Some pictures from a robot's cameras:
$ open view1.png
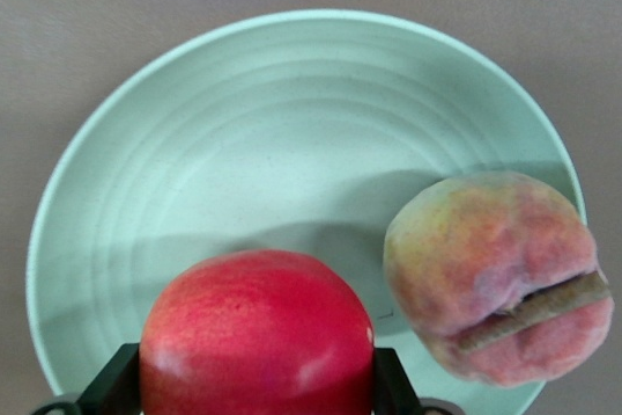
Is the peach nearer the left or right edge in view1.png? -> Right
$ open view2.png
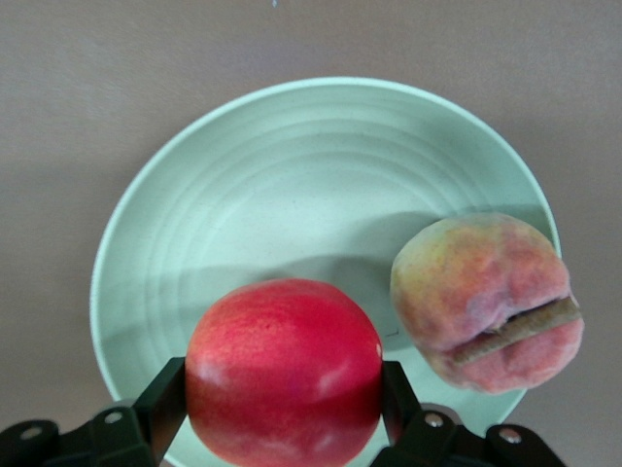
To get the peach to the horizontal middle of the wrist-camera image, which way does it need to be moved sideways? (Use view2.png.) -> Left
